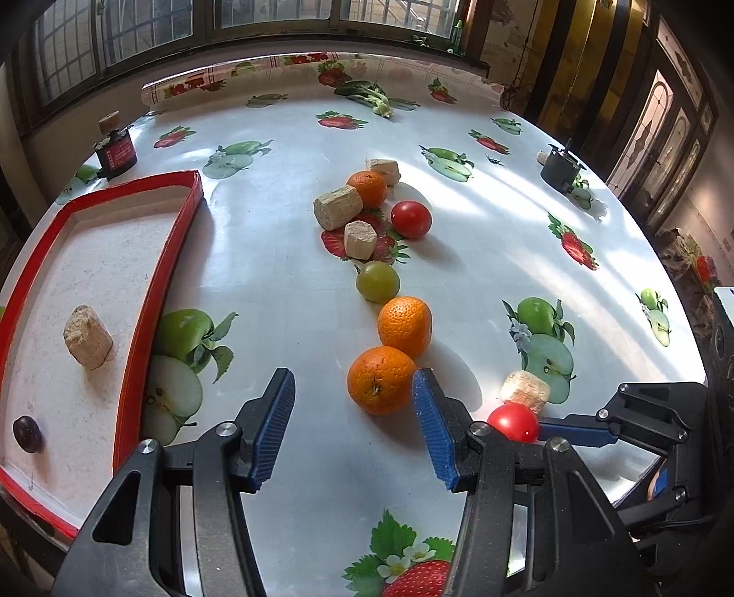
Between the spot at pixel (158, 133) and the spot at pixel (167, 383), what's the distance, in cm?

46.6 cm or so.

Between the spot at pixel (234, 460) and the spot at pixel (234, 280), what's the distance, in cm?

14.3 cm or so.

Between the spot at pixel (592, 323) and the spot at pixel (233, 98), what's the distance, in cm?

69.5 cm or so.

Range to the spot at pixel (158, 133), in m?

It's roughly 0.346 m from the lens.

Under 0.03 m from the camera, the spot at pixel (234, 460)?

No.

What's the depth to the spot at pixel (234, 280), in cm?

Its depth is about 18.7 cm.

